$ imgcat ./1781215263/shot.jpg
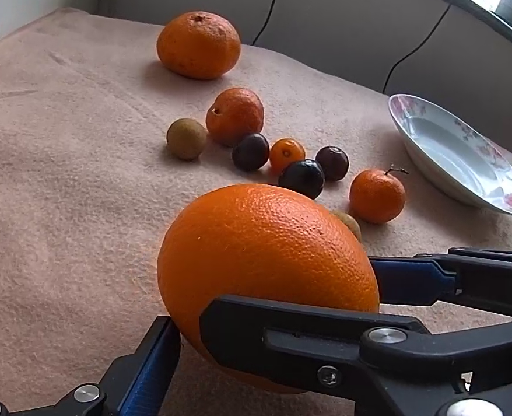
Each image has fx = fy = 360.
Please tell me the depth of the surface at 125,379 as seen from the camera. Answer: 7.7 centimeters
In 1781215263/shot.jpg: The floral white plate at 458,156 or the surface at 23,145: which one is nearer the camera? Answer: The surface at 23,145
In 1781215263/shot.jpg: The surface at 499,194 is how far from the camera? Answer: 30.7 centimeters
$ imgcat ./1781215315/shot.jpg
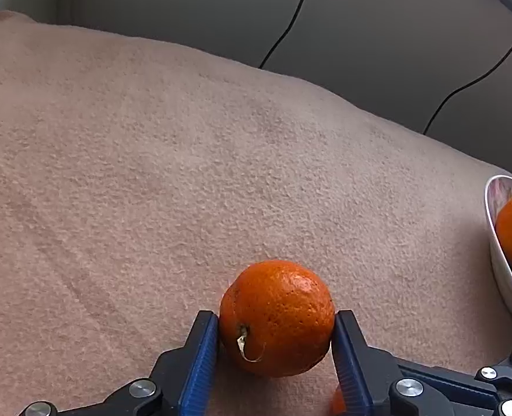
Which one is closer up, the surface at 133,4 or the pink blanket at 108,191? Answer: The pink blanket at 108,191
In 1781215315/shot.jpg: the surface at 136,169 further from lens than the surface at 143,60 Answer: Nope
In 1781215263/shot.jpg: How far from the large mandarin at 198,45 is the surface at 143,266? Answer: 19.9 centimeters
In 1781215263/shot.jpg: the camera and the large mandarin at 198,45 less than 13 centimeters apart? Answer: Nope
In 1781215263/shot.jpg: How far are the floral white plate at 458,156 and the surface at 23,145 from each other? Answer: 40.5 centimeters
